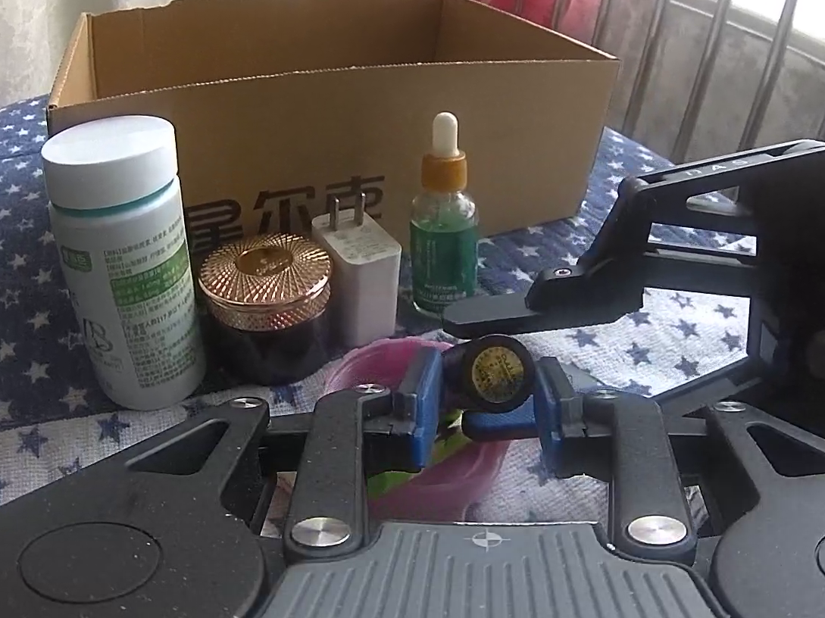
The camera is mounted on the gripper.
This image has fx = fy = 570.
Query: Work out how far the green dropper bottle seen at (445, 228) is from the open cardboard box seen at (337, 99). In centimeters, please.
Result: About 7.4 cm.
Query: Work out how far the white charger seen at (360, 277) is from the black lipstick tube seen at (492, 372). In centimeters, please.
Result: About 10.6 cm.
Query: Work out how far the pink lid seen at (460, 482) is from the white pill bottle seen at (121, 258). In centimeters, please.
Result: About 13.5 cm.
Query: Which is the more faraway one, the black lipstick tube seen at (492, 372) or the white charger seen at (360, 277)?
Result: The white charger.
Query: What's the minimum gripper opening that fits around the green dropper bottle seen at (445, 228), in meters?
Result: About 0.030 m.
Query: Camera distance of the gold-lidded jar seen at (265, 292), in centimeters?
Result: About 20.3 cm.
